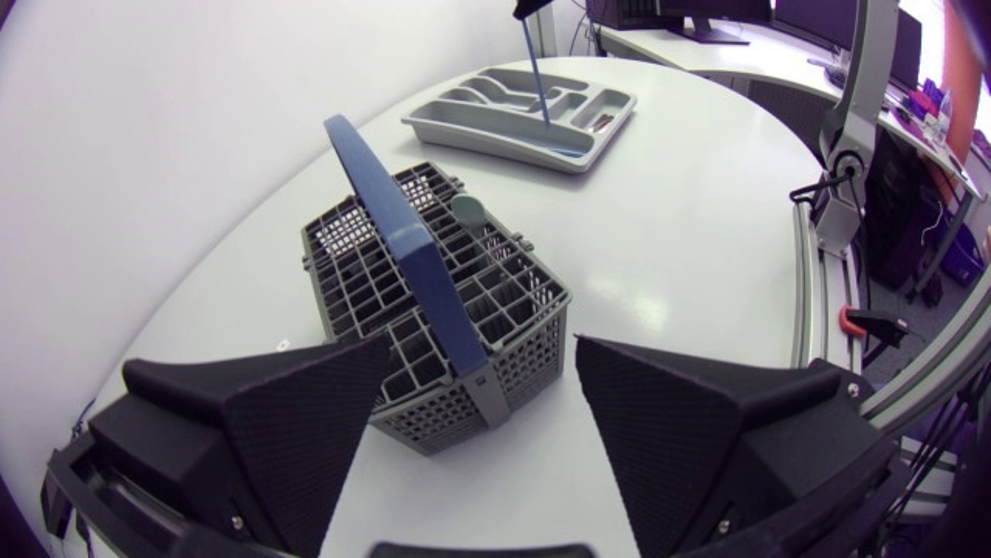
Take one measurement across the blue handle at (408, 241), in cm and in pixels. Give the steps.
Real span ≈ 1.6 cm
Edge pixels: (390, 251), (427, 231)
Span in pixels = √((427 - 390)² + (251 - 231)²) = 42 px
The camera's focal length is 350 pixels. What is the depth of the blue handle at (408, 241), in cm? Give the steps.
Distance = focal length · real span / span in pixels = 350 · 1.6 / 42 = 13.3 cm
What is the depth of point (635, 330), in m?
0.30
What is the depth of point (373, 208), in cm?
14.3
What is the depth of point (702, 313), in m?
0.30
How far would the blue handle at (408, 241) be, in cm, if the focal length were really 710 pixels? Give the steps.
Distance = focal length · real span / span in pixels = 710 · 1.6 / 42 = 27.0 cm
